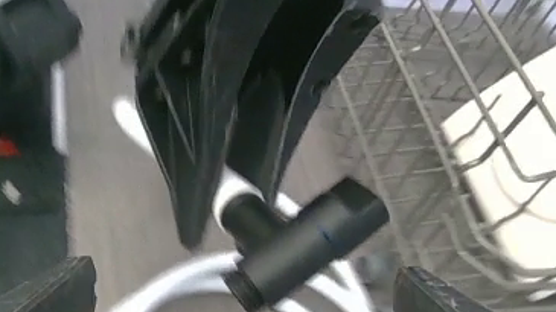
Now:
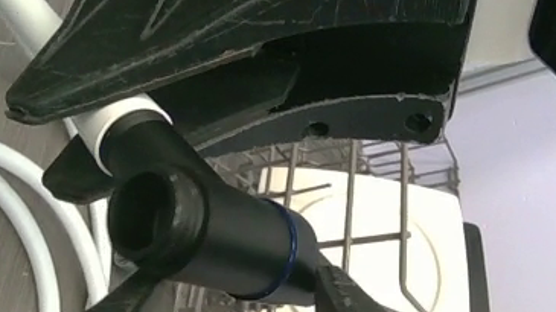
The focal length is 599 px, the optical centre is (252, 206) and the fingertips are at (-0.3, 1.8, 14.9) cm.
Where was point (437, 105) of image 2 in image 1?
[349, 10]
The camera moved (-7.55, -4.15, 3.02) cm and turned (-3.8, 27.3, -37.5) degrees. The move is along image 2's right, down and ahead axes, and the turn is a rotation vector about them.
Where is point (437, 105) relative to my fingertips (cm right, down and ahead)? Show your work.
Same point in image 1: (349, 10)
Lens distortion: small
Without the rotation = (349, 10) rotated by (3.8, -27.3, 37.5) degrees = (193, -20)
Parallax in x = 193 - 437 = -244 px
Pixels from centre = 193 - 252 = -59 px
Depth = (focal length * move right - pixels from centre * move ahead) / parallax = (599 * (-7.55) - (-59) * 3.02) / (-244) = (-4522.45 - (-178.18)) / (-244) = -4344.27 / (-244) = 17.8 cm
Right of the camera = (x - centre x) * depth / focal length = (437 - 252) * 17.8 / 599 = 5.5 cm
Down from the camera = (y - centre y) * depth / focal length = (105 - 206) * 17.8 / 599 = -3.0 cm
Offset = (right, down, depth) - fingertips = (5.5, -3.0, 17.8) - (-0.3, 1.8, 14.9) = (5.8, -4.8, 2.9) cm
Would the fingertips close on that exact spot? no
